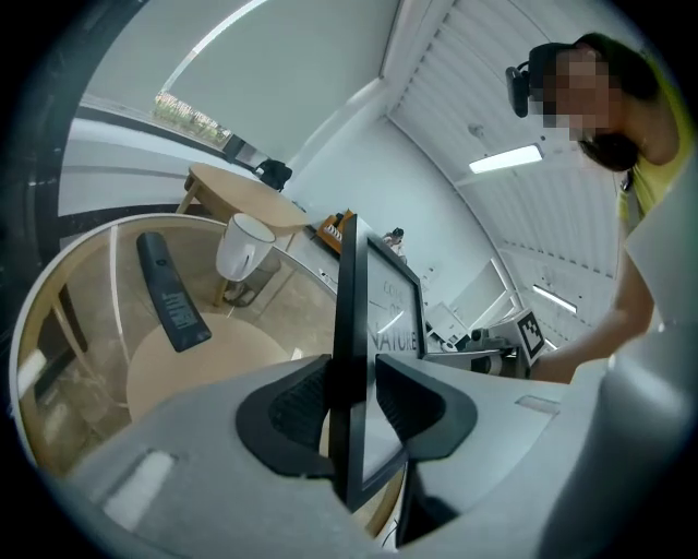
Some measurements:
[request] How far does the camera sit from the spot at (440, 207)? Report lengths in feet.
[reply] About 10.0 feet
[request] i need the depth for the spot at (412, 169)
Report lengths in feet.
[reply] About 9.2 feet
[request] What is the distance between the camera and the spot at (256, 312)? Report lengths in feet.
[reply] About 2.0 feet
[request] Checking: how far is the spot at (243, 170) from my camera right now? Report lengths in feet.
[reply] About 4.1 feet
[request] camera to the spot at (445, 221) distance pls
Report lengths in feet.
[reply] About 10.4 feet
